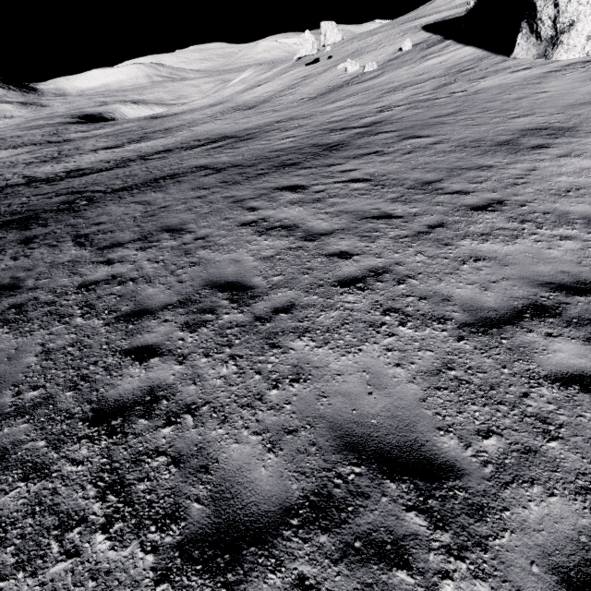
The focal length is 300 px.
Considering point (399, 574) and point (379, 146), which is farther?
point (379, 146)

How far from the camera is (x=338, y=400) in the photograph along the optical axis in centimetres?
356

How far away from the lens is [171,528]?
270cm

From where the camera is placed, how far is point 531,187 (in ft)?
24.2

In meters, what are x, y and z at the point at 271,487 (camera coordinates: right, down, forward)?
(-0.23, 1.87, 2.89)

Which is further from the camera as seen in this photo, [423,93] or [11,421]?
[423,93]

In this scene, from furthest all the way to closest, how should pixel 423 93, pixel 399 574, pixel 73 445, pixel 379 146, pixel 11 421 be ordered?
pixel 423 93 > pixel 379 146 > pixel 11 421 > pixel 73 445 > pixel 399 574

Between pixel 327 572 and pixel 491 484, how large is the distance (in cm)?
165

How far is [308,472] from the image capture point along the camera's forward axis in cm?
296

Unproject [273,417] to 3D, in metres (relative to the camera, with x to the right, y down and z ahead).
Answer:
(-0.25, 1.44, 3.47)

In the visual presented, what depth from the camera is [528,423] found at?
311 centimetres

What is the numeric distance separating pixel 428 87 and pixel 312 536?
2525 cm

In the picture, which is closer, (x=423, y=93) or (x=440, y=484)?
(x=440, y=484)

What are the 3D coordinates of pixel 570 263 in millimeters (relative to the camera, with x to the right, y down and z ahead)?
(4707, -546, 5062)

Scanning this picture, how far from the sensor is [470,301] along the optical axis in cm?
464

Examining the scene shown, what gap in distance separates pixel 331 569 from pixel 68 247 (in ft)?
33.9

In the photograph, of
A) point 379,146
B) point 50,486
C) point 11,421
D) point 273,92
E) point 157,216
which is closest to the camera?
point 50,486

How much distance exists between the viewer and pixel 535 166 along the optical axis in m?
8.22

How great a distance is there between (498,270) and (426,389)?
3.00 m

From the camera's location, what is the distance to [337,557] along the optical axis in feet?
7.93

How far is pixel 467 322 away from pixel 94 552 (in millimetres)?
4973

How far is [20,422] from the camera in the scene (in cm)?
381

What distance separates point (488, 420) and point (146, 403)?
4.06m
